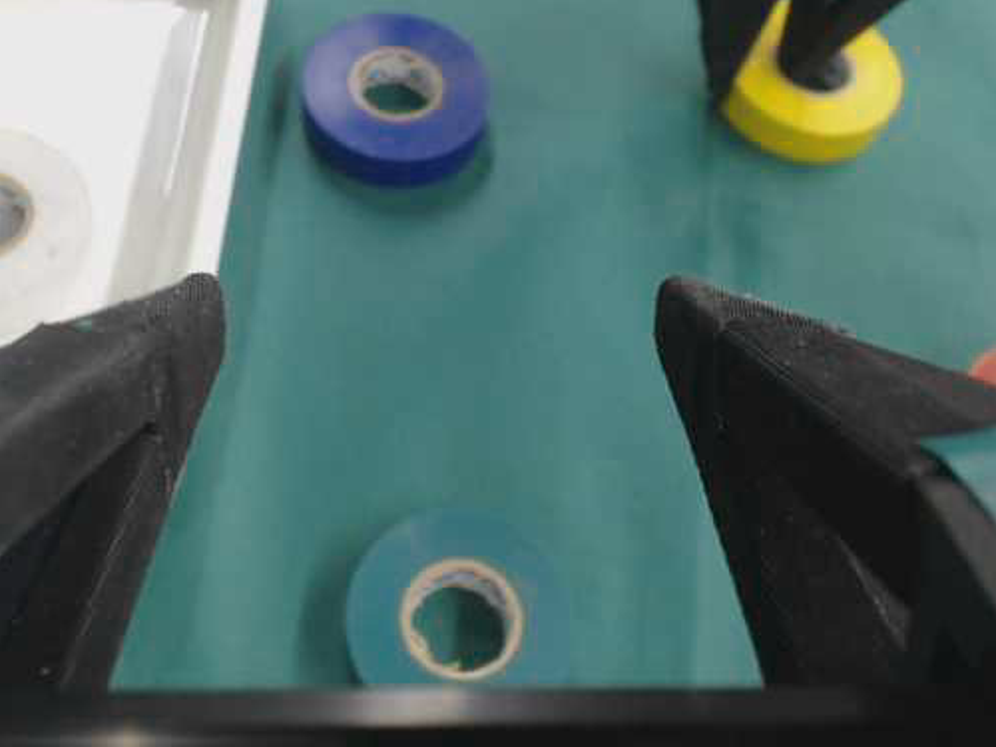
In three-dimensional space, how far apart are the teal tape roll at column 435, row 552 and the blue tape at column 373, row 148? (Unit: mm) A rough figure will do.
About 157 mm
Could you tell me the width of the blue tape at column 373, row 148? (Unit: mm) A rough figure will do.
About 71 mm
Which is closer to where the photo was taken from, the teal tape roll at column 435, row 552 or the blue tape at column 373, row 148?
The teal tape roll
